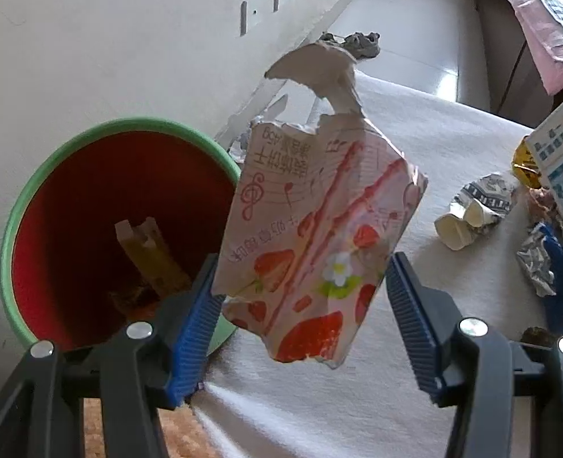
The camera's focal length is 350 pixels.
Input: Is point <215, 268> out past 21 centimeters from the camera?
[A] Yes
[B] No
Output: B
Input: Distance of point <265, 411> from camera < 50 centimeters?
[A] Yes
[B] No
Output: A
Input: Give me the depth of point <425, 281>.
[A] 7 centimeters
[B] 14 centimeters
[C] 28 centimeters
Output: C
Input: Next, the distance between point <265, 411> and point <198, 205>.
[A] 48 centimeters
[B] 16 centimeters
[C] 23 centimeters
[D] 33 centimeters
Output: C
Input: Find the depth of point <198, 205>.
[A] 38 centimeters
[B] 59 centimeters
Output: A
